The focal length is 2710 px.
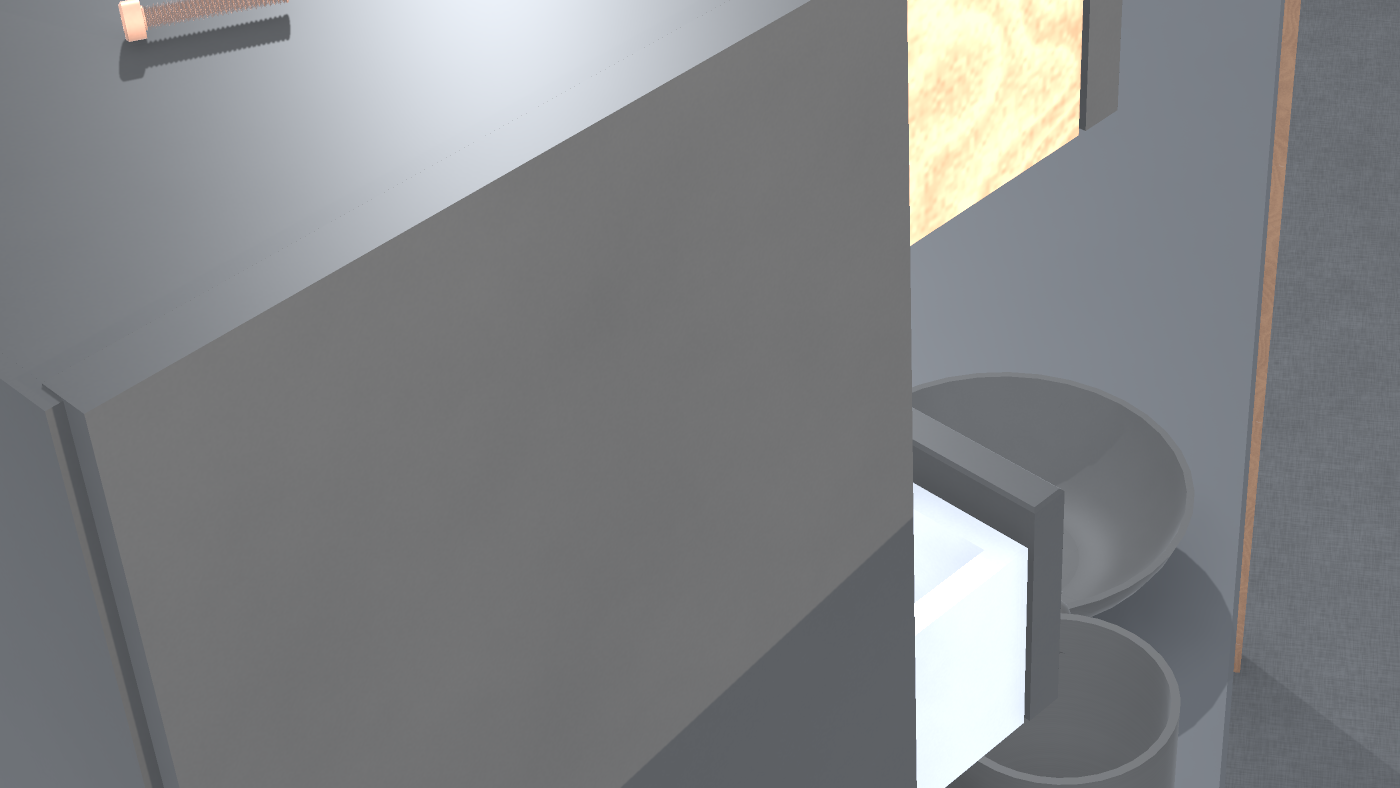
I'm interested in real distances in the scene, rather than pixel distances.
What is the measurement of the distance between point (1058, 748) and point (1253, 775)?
37.00 inches

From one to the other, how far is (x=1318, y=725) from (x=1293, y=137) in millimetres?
749

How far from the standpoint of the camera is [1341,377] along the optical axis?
7.173 ft

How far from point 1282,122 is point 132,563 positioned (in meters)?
1.292

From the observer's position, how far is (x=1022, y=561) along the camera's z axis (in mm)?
707

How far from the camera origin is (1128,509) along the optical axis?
1089 millimetres

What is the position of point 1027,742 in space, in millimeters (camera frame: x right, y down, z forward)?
(115, 123, 955)

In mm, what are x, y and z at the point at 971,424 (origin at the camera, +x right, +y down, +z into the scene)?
(113, 13, 1123)

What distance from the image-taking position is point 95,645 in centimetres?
46.4

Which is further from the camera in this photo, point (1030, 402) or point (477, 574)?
point (1030, 402)

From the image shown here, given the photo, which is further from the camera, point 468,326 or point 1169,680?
point 1169,680

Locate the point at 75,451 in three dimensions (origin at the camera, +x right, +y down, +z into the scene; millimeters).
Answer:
(-101, 9, 437)

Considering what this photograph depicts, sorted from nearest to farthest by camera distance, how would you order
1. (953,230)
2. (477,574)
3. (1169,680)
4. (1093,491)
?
(477,574), (1169,680), (1093,491), (953,230)

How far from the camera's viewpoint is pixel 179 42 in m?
0.516

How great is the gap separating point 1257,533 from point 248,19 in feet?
5.301

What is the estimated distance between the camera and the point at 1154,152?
1314 mm

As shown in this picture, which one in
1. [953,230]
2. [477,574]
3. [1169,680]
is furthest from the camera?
[953,230]

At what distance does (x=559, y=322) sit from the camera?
500 mm

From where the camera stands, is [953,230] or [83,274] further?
[953,230]

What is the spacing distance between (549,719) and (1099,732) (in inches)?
17.04

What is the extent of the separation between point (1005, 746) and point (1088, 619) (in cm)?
6.4

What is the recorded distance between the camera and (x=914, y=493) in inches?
28.60

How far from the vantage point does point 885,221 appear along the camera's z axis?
562mm
